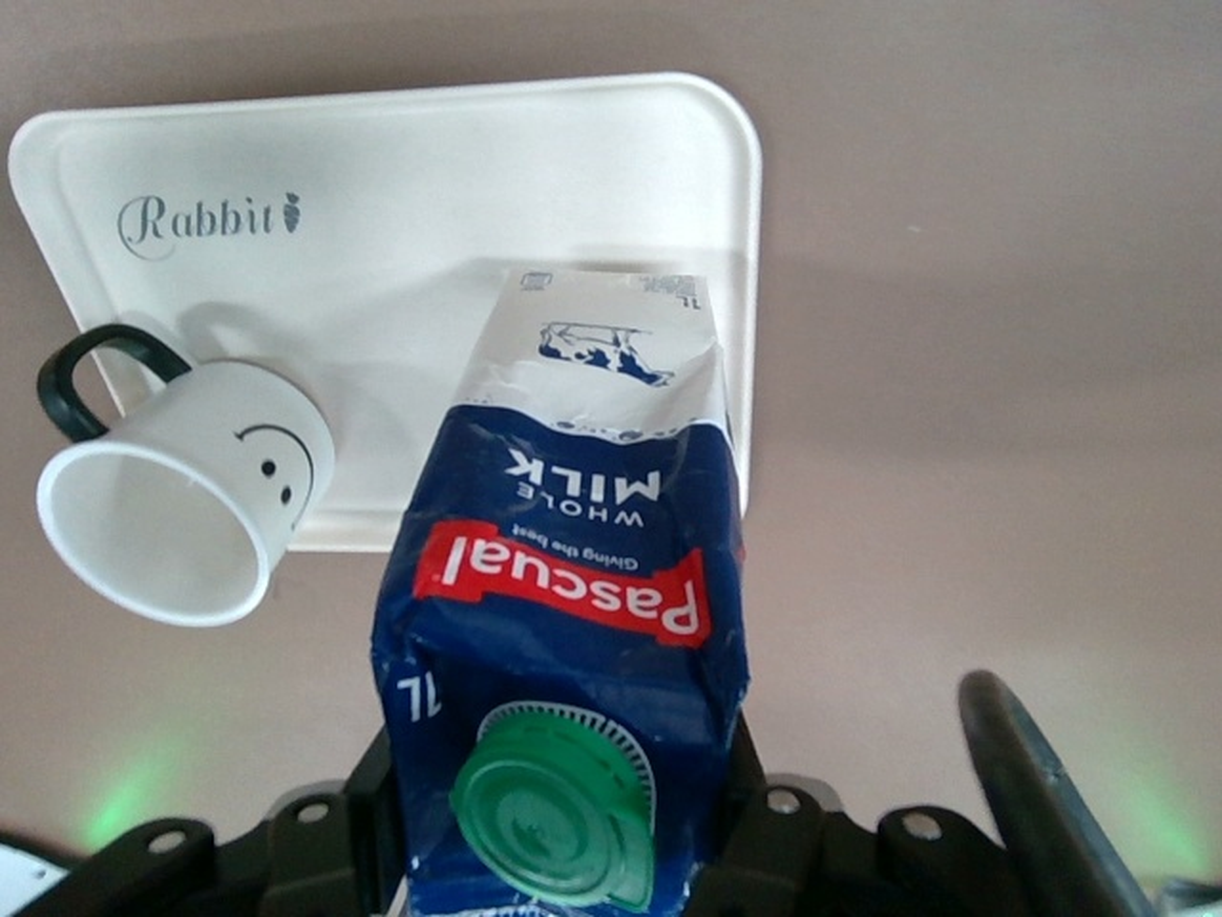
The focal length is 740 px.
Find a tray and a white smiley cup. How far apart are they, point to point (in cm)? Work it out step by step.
Tray: pixel (329, 239), depth ~ 31.6 cm
White smiley cup: pixel (172, 511), depth ~ 34.5 cm
Offset in the image plane ~ 14.6 cm
Depth offset = 34.5 - 31.6 = 2.9 cm
Distance = sqrt(offset in the image plane**2 + depth offset**2) = sqrt(14.6**2 + 2.9**2) = 14.9 cm
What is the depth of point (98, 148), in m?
0.30
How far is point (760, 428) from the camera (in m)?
0.35
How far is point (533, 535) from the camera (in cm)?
14.2
